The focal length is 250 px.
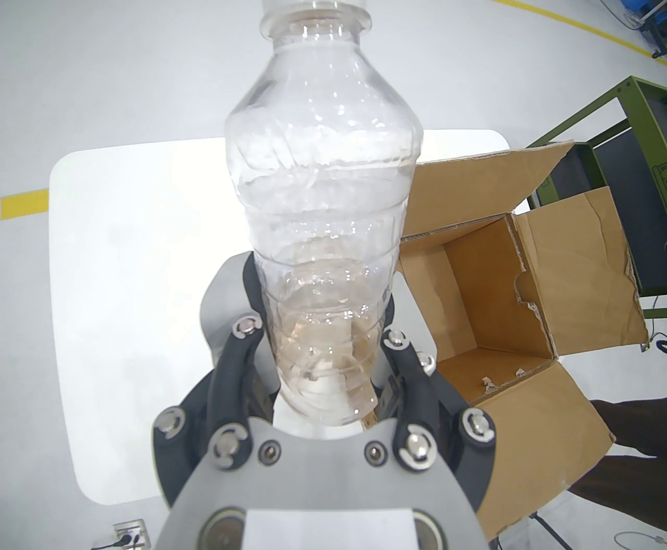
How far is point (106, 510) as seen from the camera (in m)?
0.791

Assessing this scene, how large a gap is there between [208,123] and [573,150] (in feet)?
5.301

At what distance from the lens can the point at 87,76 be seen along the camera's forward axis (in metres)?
1.014

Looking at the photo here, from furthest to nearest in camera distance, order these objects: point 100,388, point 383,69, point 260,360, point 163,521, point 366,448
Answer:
point 383,69 → point 163,521 → point 100,388 → point 260,360 → point 366,448

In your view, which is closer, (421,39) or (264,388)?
(264,388)

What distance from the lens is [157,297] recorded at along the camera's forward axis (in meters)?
0.403

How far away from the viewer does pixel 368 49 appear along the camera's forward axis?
55.26 inches

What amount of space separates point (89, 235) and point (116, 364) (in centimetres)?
21.6

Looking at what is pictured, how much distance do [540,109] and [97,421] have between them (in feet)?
9.098

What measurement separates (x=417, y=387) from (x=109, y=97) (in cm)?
160.5

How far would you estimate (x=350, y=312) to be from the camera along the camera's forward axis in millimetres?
102

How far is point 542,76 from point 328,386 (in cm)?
291.3

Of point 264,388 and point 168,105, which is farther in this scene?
point 168,105

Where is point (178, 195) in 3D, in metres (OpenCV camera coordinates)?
(-0.257, -0.147, 0.434)

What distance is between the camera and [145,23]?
3.656 ft

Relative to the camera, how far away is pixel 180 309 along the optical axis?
408 mm

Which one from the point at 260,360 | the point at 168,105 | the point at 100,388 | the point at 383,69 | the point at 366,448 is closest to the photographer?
the point at 366,448

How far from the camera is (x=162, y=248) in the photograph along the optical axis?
0.415 meters

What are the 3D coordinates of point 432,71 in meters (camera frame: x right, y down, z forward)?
(0.681, -1.299, 1.489)

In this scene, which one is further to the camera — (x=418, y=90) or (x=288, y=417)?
(x=418, y=90)

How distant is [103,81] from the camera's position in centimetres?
102.7

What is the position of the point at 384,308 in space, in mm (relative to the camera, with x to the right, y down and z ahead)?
(27, 14, 111)

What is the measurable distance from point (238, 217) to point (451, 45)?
6.943 ft
